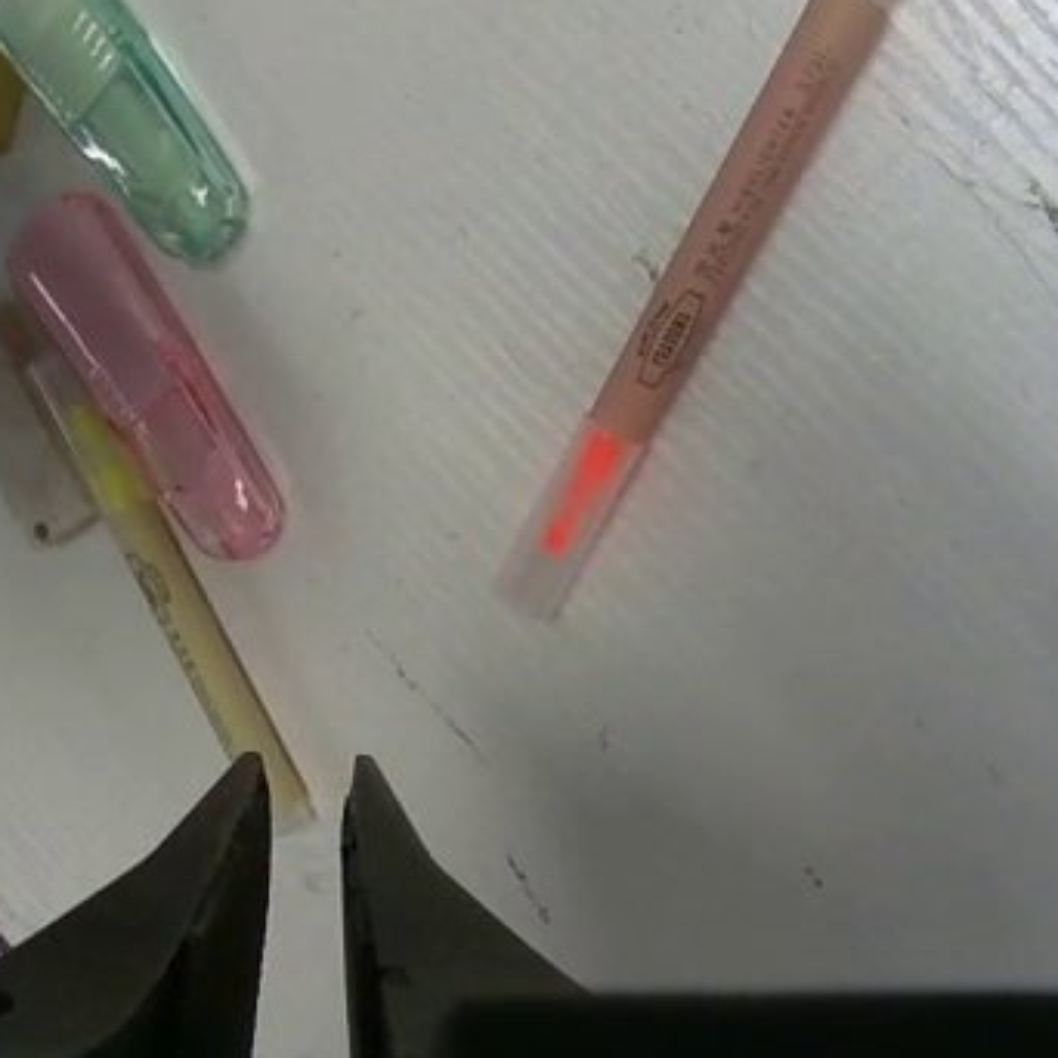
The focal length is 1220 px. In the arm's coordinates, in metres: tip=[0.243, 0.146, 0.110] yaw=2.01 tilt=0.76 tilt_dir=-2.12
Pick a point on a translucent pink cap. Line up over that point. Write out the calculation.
Translucent pink cap: pixel (85, 279)
Where the gripper would land: (563, 611)
Offset right in the picture ~ -0.104 m
Offset up in the picture ~ 0.061 m
Picture right, in the arm's axes = (cos(yaw), sin(yaw)) = (cos(2.01), sin(2.01)) = (-0.425, 0.905)
Picture up, in the arm's axes = (-sin(yaw), cos(yaw)) = (-0.905, -0.425)
Move = offset right * picture right + offset up * picture up = -0.104 * (-0.425, 0.905) + 0.061 * (-0.905, -0.425) = (-0.011, -0.120) m
New position = tip + move = (0.243, 0.146) + (-0.011, -0.120) = (0.232, 0.026) m
Distance to move = sqrt((-0.011)**2 + (-0.120)**2) = 0.121 m
Lined up already (within 0.02 m)? 0.121 >= 0.02, so no
